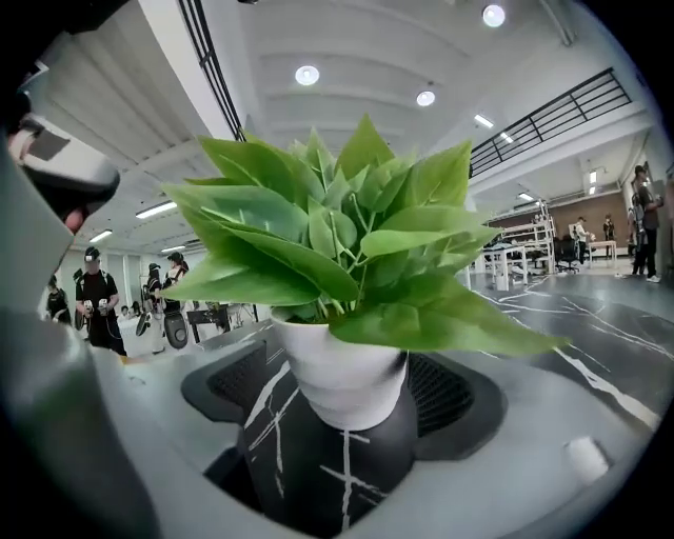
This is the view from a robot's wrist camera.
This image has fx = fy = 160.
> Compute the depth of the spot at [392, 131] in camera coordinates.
4.98 m
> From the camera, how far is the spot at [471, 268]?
4.52 m
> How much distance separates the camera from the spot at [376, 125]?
4.70 m
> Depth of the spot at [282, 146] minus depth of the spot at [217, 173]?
2.96 m
